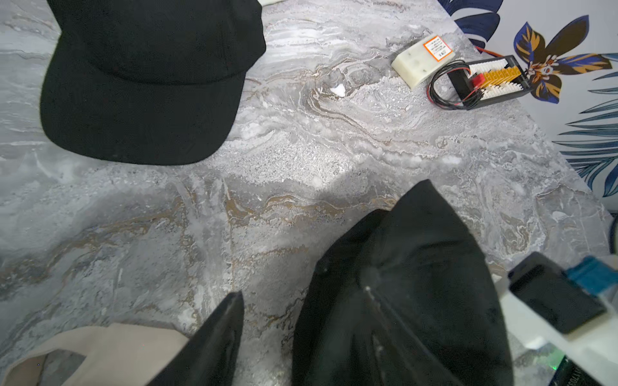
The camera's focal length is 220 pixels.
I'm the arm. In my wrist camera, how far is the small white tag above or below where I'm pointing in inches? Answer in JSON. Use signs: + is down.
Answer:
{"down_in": -4.5}
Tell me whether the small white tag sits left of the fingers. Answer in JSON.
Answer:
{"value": false}
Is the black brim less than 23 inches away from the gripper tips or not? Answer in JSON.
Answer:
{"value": true}
